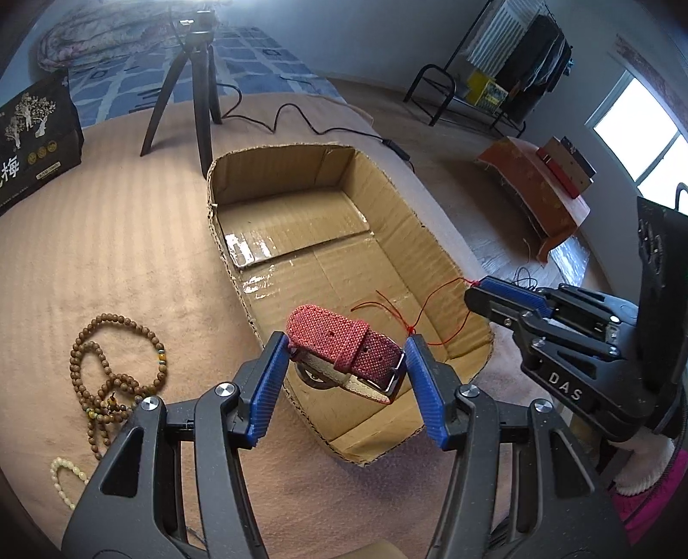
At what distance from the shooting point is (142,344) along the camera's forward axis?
0.160 meters

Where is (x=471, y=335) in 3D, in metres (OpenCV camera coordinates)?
(0.118, 0.060, 0.224)

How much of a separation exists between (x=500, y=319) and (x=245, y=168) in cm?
24.5

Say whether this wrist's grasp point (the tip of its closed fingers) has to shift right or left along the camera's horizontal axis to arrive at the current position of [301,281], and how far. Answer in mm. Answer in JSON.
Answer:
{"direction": "left", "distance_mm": 39}

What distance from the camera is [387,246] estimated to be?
0.929ft

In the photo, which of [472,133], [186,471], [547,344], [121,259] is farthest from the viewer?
[472,133]

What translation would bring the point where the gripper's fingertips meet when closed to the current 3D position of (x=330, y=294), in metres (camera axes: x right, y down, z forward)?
(-0.013, -0.014, 0.109)

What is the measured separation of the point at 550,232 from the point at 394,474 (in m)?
1.516

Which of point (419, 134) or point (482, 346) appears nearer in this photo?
point (482, 346)

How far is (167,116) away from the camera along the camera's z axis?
29.7 cm

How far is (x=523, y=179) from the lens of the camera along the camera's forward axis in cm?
118.3

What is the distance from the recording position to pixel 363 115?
502 mm

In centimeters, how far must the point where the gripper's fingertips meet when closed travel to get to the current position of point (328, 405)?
9.2

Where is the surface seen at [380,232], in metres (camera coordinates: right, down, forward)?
(0.039, -0.042, 0.287)

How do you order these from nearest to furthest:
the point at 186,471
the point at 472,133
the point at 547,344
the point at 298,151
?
the point at 547,344
the point at 186,471
the point at 298,151
the point at 472,133

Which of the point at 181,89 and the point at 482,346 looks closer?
the point at 482,346

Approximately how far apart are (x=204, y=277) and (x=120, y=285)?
8.6 centimetres

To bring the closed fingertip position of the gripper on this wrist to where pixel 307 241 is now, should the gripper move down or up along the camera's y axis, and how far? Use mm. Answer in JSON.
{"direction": "up", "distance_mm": 64}

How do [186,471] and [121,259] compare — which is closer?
[186,471]

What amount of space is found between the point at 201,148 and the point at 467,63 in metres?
2.116

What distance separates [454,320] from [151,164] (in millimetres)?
394

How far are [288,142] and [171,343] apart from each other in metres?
0.305

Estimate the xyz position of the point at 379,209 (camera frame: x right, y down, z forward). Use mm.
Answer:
(37, -68, 281)

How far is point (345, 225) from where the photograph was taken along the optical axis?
284 mm

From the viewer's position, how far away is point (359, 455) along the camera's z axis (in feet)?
0.440

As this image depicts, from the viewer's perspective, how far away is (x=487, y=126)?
222.6cm

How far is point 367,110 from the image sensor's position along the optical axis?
128.7cm
